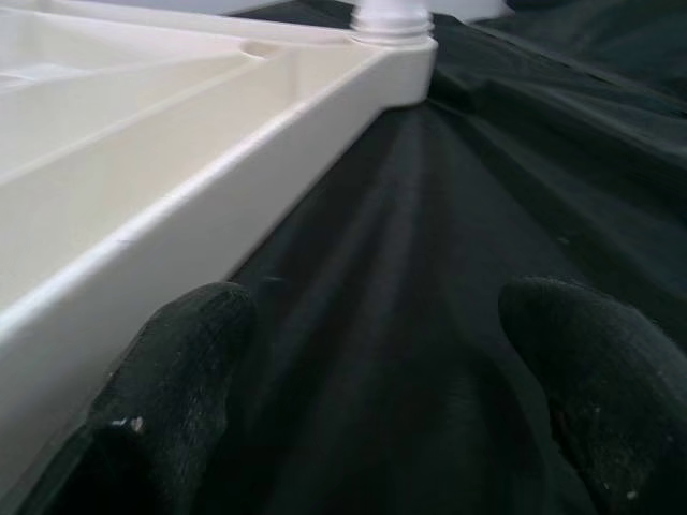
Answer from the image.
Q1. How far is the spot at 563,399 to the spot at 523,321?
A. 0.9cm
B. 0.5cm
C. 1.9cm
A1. C

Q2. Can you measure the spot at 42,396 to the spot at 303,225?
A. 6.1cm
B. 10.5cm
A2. B

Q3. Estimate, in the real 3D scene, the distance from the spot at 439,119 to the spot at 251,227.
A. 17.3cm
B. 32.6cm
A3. A

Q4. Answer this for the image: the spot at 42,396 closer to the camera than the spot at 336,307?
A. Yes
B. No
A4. A

